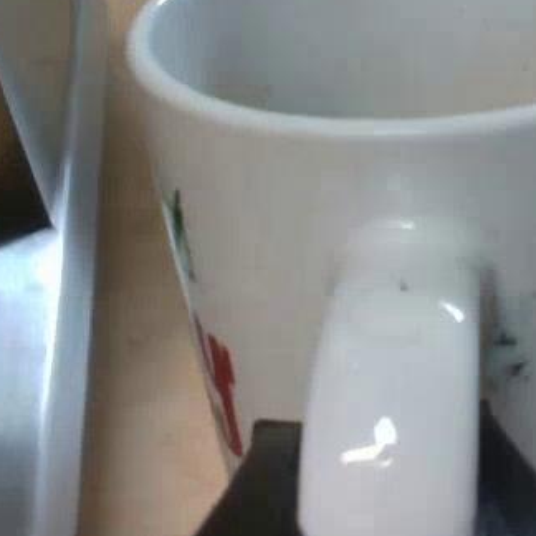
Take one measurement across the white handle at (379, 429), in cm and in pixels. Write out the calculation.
True size ≈ 1.7 cm
Opposite edges: (302, 426), (479, 435)
Size in pixels = sqrt((479 - 302)^2 + (435 - 426)^2) = 177 px
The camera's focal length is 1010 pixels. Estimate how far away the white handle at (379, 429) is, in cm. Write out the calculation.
Depth = focal length * true size / size in pixels = 1010 * 1.7 / 177 = 9.7 cm
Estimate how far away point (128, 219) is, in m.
0.369
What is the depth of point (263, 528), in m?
0.084
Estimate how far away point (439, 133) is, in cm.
11.2
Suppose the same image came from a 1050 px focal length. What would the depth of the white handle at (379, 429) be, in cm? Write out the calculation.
Depth = focal length * true size / size in pixels = 1050 * 1.7 / 177 = 10.1 cm
